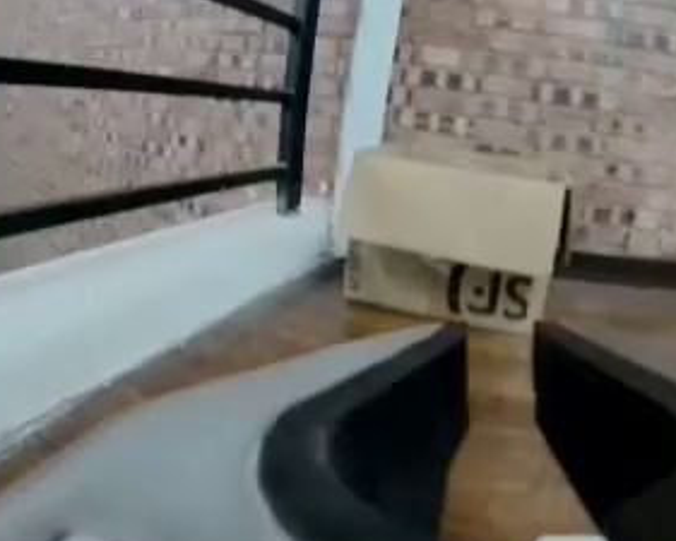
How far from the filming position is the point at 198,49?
4.113 feet

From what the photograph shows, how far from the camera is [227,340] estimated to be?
26.24 inches

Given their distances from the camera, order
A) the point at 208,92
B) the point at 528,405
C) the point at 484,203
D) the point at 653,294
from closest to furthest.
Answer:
the point at 528,405
the point at 484,203
the point at 208,92
the point at 653,294

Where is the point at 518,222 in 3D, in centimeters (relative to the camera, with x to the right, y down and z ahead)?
(29.0, -6.8, 54.4)

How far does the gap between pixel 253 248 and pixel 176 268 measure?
17.5cm

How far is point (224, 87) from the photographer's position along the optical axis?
68.3 centimetres

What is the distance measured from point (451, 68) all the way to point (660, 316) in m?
0.842

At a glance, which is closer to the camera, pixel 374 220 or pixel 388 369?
pixel 388 369

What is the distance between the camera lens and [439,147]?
0.922 meters

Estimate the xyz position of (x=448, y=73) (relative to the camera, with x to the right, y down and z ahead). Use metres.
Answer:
(0.270, -0.519, 0.834)

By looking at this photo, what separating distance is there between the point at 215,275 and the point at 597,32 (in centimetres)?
104.0

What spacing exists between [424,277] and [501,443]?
33.4cm

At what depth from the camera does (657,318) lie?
0.638 m

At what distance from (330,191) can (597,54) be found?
88.6 cm

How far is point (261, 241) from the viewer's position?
831 mm

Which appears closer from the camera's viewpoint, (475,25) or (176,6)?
(475,25)

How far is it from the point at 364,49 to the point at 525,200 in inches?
21.44

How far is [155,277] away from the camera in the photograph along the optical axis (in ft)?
2.078

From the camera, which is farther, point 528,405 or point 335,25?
point 335,25

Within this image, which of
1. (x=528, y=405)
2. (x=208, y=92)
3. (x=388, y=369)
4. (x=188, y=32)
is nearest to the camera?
(x=388, y=369)

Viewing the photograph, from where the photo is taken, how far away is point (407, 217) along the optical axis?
63.1 cm

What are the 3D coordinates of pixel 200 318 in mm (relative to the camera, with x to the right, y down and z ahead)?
(-241, 89, 694)

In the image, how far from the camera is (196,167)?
141.5 centimetres
